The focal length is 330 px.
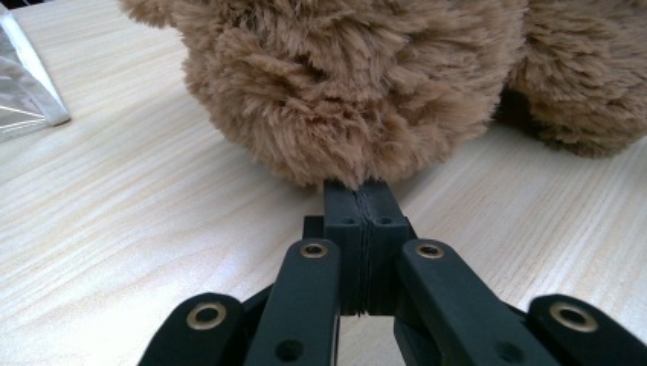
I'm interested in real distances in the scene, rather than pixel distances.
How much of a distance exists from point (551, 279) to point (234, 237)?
0.419 ft

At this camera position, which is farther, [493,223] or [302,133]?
[493,223]

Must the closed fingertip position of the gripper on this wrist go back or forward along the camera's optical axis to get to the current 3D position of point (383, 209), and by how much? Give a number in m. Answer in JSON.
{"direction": "back", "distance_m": 0.025}

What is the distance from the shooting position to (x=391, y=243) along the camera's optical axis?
0.265 feet

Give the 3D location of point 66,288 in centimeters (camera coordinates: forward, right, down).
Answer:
(12.4, -9.7, 4.0)

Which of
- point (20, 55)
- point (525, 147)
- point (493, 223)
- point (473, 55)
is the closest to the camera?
point (473, 55)

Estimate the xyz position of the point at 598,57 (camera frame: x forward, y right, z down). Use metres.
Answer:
(0.140, 0.117, -0.054)

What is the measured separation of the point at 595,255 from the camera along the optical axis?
135 mm

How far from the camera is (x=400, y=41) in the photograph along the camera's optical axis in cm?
8.5

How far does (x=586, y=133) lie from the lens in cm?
16.2

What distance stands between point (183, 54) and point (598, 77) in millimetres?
255

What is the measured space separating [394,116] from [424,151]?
17mm

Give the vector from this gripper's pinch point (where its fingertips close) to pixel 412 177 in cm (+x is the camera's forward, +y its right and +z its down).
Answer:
(5.0, 3.4, -1.0)

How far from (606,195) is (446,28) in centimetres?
13.2

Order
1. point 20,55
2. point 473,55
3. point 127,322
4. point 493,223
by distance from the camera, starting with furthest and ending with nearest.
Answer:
point 20,55 > point 493,223 > point 127,322 > point 473,55

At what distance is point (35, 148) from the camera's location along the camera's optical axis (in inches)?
7.00

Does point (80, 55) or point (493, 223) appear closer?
point (493, 223)

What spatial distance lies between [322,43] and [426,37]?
2.8 cm

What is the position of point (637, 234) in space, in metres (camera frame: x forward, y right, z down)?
(0.141, 0.135, 0.022)

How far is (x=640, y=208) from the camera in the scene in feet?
0.495

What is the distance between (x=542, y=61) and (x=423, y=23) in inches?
3.88

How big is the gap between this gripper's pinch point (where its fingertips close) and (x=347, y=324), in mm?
41

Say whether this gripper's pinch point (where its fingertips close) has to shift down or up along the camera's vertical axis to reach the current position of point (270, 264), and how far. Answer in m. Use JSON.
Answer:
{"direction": "down", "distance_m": 0.025}

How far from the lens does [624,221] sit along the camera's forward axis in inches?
5.74

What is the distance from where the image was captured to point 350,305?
81 mm

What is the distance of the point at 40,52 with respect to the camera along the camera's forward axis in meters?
0.254

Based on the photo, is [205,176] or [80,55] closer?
[205,176]
